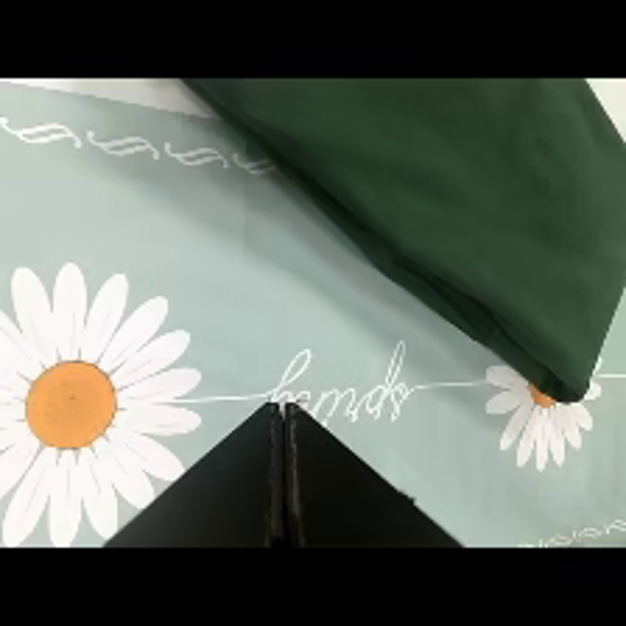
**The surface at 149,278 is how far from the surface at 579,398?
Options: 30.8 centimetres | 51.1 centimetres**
30.8 centimetres

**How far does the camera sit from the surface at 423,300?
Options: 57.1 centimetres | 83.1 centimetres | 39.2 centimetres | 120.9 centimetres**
39.2 centimetres

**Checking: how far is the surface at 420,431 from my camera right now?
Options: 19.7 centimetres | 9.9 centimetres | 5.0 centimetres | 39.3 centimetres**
39.3 centimetres

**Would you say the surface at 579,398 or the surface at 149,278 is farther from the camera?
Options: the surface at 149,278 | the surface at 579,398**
the surface at 579,398

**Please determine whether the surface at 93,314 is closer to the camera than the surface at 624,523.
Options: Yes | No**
Yes

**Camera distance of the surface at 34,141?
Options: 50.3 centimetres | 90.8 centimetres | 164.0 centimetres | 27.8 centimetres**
27.8 centimetres

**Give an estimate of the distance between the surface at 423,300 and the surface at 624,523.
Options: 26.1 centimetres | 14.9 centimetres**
26.1 centimetres

